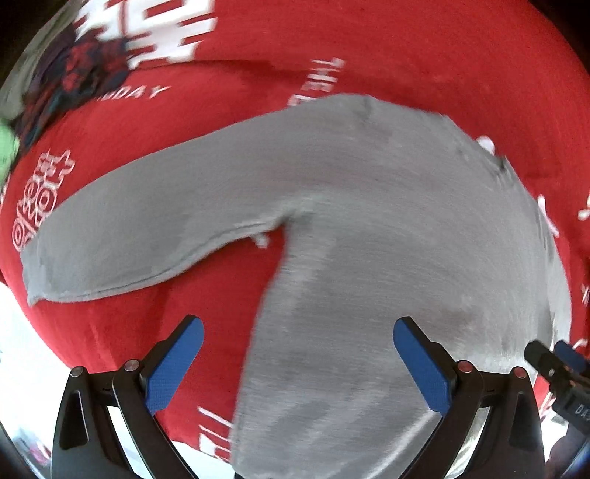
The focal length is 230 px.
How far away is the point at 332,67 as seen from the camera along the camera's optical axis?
0.709ft

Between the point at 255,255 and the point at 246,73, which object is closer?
the point at 255,255

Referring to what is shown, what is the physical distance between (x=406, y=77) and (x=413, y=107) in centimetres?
4.9

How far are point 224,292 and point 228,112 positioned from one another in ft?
0.679

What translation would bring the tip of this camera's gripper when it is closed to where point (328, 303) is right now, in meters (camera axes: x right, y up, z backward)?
(0.024, -0.004, -0.033)

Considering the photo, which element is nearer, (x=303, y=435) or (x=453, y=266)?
(x=303, y=435)

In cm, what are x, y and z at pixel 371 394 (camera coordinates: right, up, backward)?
(6.1, -11.5, -14.8)

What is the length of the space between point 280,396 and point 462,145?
1.161 ft

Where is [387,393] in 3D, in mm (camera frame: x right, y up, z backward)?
(75, -117, -148)

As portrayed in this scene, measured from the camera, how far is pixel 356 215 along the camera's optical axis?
178 mm

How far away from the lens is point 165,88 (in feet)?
0.695

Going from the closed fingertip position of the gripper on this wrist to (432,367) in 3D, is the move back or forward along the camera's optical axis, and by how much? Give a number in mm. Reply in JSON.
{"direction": "back", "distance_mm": 66}

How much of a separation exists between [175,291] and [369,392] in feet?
0.622

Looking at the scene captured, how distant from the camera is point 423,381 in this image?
70mm

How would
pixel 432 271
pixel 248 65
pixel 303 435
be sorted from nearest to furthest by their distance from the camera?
pixel 303 435 < pixel 432 271 < pixel 248 65

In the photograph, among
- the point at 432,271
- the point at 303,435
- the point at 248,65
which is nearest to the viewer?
the point at 303,435

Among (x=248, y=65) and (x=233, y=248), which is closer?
(x=233, y=248)

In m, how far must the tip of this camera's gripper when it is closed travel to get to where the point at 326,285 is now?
0.043

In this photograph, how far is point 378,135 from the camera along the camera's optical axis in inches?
8.05

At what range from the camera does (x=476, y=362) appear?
154 millimetres

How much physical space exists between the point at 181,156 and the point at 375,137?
200 mm

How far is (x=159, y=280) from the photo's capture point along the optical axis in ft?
0.567

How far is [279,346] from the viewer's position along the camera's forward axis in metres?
0.155

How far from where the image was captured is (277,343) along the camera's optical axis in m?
0.155

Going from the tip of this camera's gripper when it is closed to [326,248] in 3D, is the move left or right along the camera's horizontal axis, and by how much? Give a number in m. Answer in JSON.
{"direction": "right", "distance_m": 0.024}

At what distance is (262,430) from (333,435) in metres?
0.059

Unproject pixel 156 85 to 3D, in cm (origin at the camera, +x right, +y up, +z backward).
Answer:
(-19.6, 23.2, -21.1)
